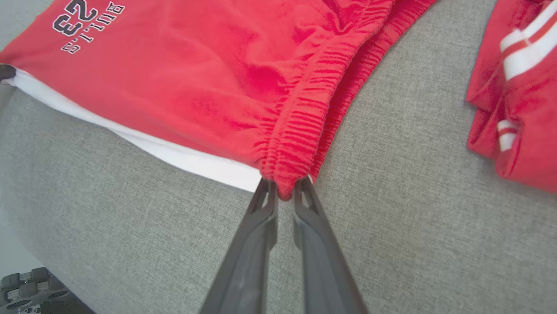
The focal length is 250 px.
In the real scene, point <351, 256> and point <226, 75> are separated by 113 mm, point to point.
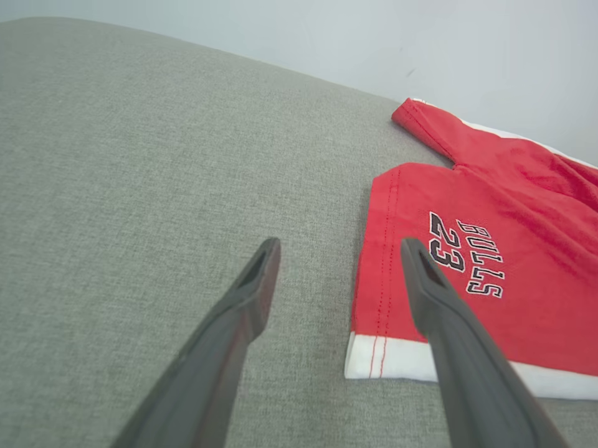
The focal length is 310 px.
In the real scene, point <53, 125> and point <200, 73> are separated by 133 mm, point to point.
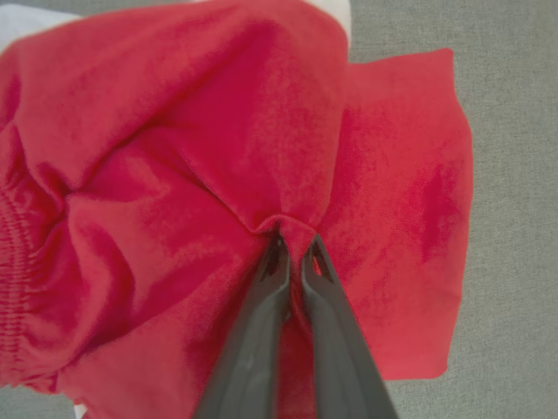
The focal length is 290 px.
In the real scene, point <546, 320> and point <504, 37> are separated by 183 mm, point to point.
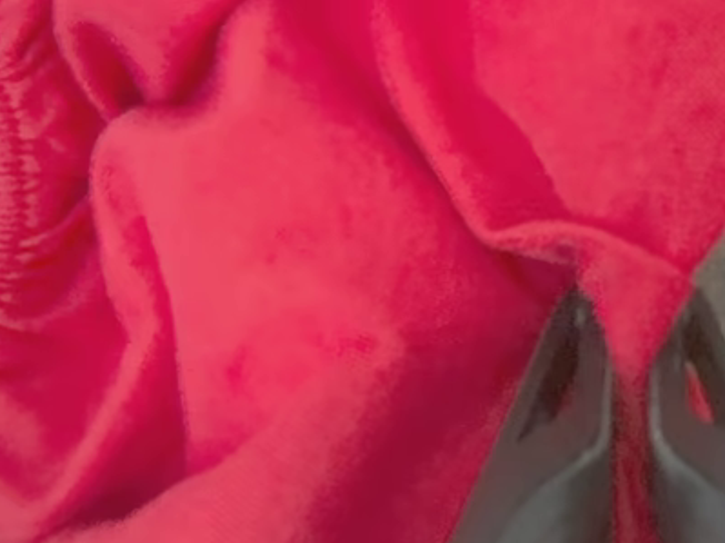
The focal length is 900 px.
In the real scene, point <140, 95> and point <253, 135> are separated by 23 mm, point to point.
